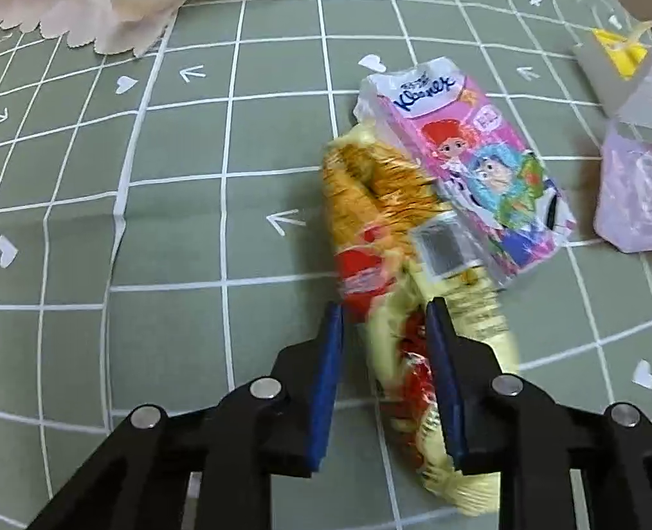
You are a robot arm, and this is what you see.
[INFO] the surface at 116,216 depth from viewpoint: 0.153 meters
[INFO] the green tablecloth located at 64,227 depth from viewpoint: 0.150 meters
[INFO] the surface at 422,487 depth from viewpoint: 0.122 meters
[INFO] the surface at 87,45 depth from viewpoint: 0.192 meters
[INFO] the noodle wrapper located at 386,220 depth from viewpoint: 0.123 meters
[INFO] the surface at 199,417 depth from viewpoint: 0.080 meters
